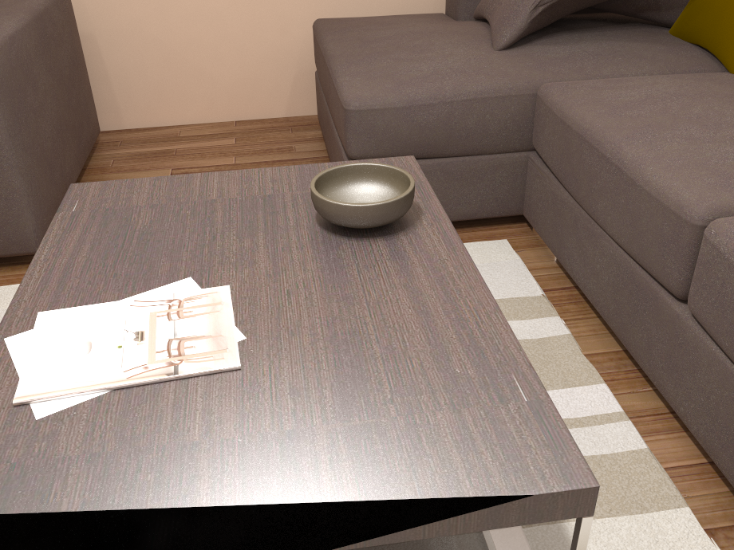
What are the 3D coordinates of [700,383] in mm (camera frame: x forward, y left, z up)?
(1591, -744, -241)

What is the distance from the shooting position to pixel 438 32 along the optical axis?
2.84 metres

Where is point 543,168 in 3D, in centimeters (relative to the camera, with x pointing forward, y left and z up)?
(239, -59, 36)

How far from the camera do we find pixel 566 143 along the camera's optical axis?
215 cm

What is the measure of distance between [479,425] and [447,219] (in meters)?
0.62

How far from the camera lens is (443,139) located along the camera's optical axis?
2412 millimetres

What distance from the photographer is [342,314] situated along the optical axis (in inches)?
47.7

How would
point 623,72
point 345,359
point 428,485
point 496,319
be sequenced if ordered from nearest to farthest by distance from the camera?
point 428,485 → point 345,359 → point 496,319 → point 623,72

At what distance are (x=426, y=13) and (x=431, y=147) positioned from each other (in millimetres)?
1520

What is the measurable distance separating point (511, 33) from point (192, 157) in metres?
1.59

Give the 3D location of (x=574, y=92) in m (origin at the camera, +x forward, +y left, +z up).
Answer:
(2.25, -0.66, 0.58)

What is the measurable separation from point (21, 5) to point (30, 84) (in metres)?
0.43

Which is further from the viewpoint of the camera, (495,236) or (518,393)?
(495,236)

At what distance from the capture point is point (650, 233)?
1.73 metres

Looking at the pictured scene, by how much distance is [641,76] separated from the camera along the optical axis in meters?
2.38

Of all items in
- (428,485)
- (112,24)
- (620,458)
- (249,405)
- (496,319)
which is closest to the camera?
(428,485)

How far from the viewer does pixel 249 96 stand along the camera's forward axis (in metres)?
3.72

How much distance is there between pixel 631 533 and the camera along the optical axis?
148 cm

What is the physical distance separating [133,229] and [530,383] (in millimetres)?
905

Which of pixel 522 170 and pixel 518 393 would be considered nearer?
pixel 518 393

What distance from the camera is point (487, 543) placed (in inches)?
45.5

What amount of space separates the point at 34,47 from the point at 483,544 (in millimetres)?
2363

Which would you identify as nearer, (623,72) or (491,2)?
(623,72)
